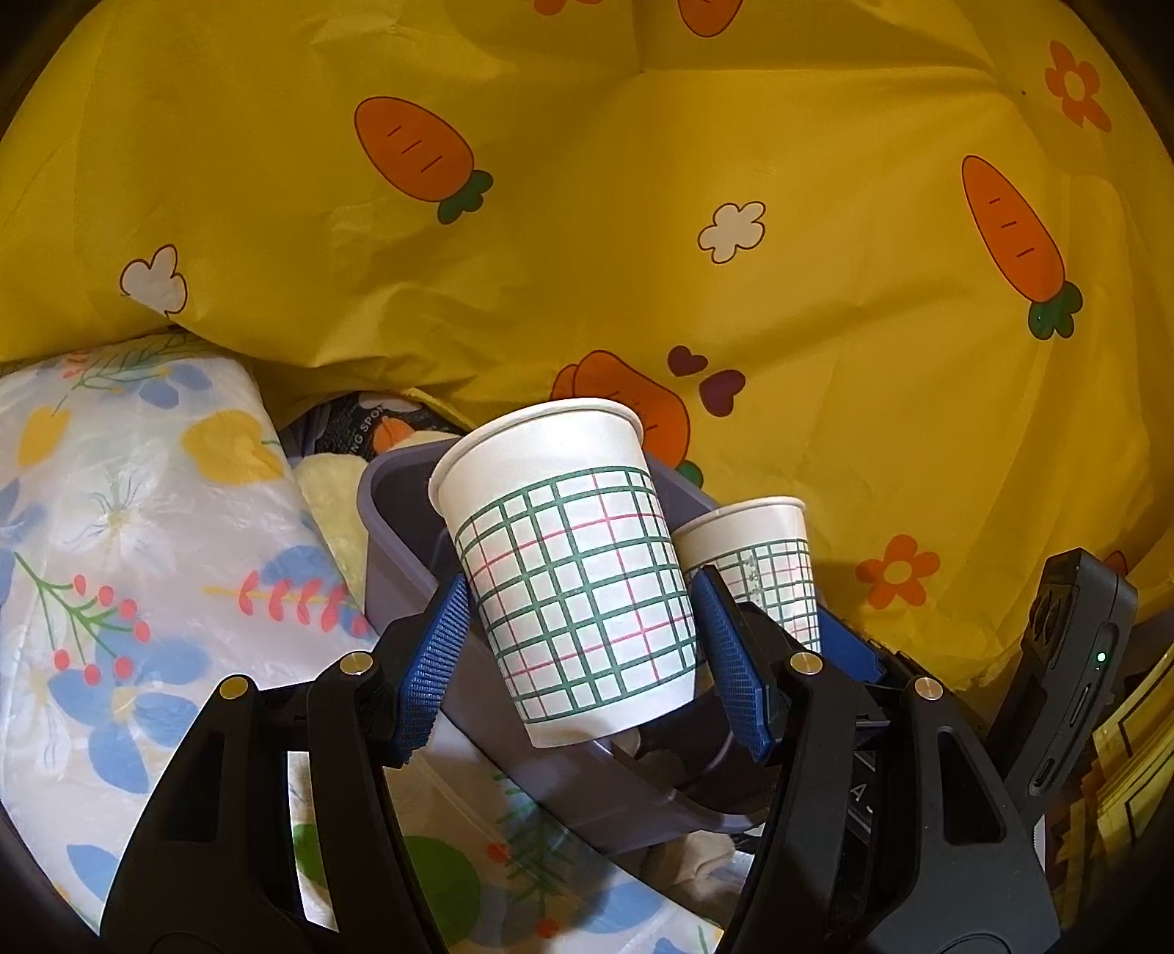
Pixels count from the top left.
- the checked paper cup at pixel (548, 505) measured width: 5.0cm
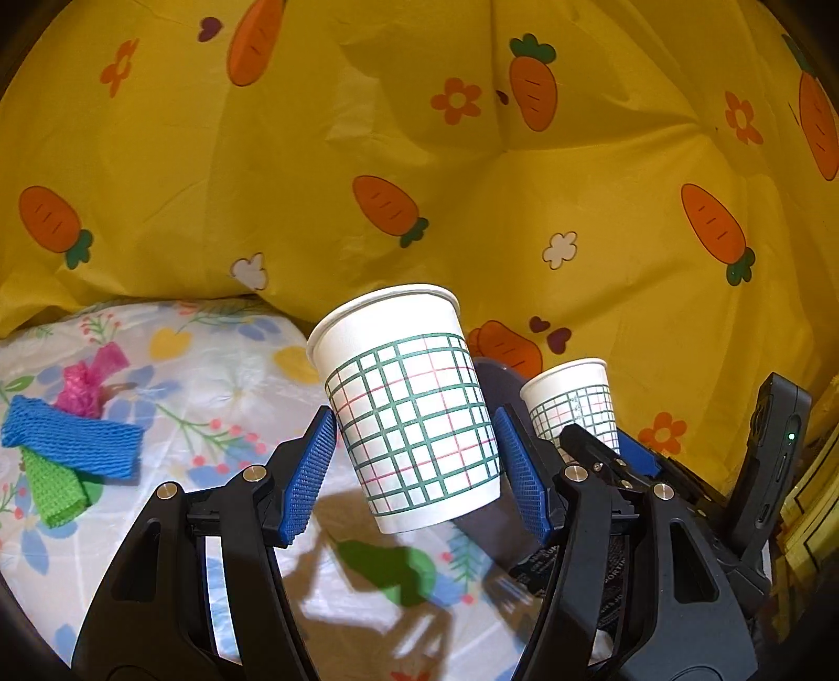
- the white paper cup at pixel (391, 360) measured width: 5.0cm
